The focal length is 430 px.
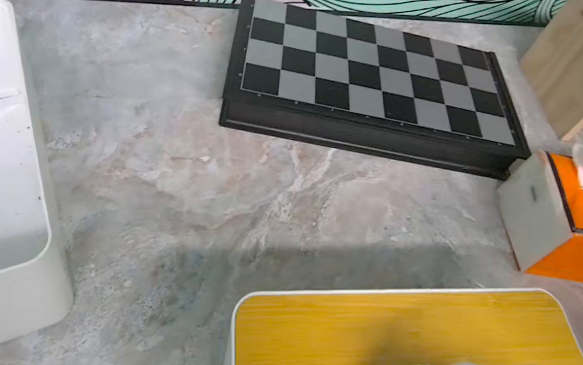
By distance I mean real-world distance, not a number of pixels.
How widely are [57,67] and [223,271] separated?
0.827ft

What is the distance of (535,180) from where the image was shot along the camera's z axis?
1.299 feet

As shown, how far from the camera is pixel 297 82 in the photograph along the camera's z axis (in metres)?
0.420

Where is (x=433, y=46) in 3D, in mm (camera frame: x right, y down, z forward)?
(169, -152, 500)

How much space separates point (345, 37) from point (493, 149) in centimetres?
19.2

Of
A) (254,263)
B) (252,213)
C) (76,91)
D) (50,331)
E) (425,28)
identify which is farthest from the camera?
(425,28)

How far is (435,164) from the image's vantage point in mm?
450

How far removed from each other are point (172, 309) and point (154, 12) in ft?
1.052

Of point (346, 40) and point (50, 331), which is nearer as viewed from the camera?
point (50, 331)

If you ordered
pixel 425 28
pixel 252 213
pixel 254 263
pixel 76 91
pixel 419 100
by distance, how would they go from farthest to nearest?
pixel 425 28 > pixel 419 100 > pixel 76 91 > pixel 252 213 > pixel 254 263

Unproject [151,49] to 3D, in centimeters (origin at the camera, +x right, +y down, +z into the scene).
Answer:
(-14.9, -13.3, 45.4)

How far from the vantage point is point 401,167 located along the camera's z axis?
1.448 ft

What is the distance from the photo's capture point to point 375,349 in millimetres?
265

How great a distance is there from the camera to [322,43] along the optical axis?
459mm

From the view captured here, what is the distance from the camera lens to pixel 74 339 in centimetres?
29.9

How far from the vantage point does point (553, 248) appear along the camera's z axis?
36.8 centimetres

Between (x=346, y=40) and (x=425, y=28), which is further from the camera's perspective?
(x=425, y=28)

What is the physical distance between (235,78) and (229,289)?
0.592 ft

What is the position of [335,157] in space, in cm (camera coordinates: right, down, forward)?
(4.4, -2.4, 42.9)

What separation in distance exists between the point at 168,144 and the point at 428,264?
25.5 centimetres

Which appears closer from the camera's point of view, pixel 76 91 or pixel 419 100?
pixel 76 91

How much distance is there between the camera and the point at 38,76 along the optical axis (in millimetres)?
405

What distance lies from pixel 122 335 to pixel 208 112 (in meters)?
0.204
